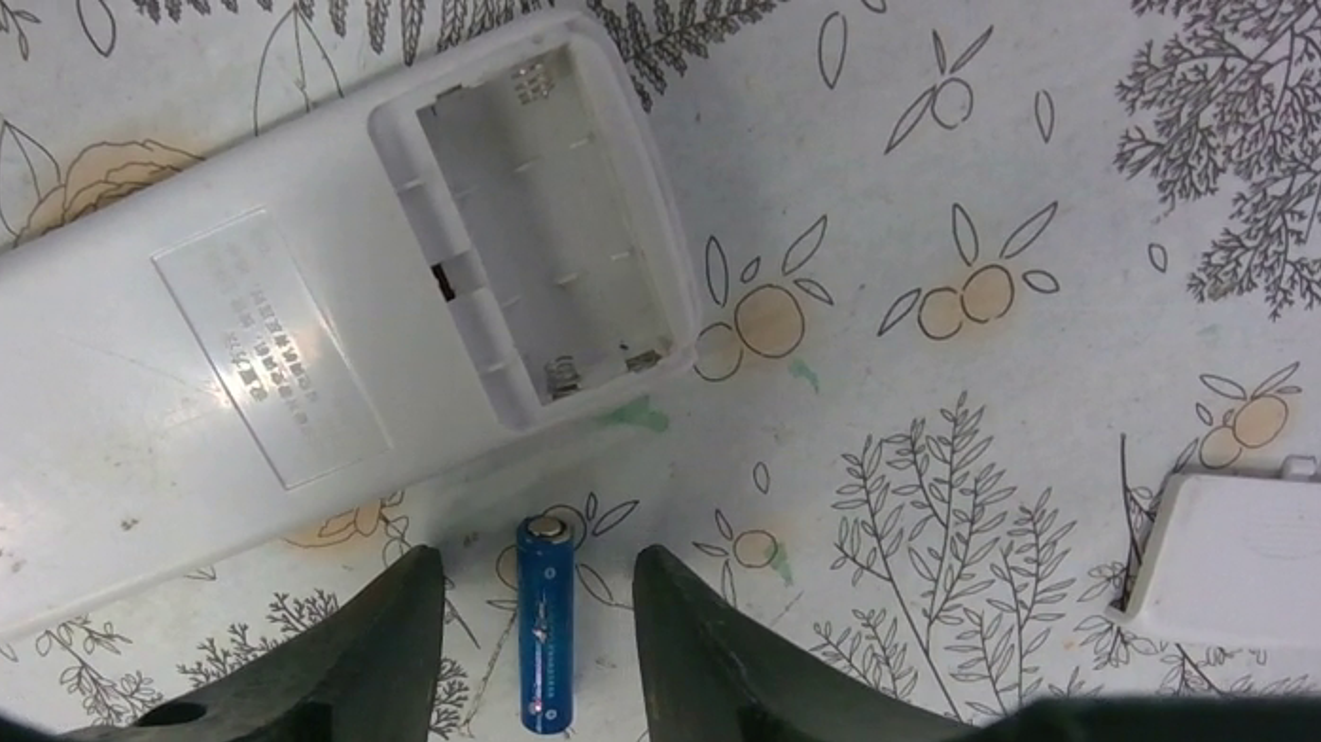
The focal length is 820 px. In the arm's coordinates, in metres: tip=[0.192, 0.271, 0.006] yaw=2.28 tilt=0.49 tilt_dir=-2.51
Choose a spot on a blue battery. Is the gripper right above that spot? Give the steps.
Blue battery: pixel (542, 530)
Where the gripper would land: (537, 564)
Offset right in the image ≈ 0.001 m
Offset up in the image ≈ 0.007 m
Image right, in the arm's axes = (cos(yaw), sin(yaw)) = (cos(2.28), sin(2.28)) = (-0.651, 0.759)
Image up, in the arm's axes = (-sin(yaw), cos(yaw)) = (-0.759, -0.651)
Move = offset right × image right + offset up × image up = 0.001 × (-0.651, 0.759) + 0.007 × (-0.759, -0.651) = (-0.006, -0.004) m
Goal = tip + move = (0.192, 0.271) + (-0.006, -0.004) = (0.186, 0.267) m
Distance to move = √((-0.006)² + (-0.004)²) = 0.007 m
Lined up (within 0.02 m)? 0.007 < 0.02, so yes
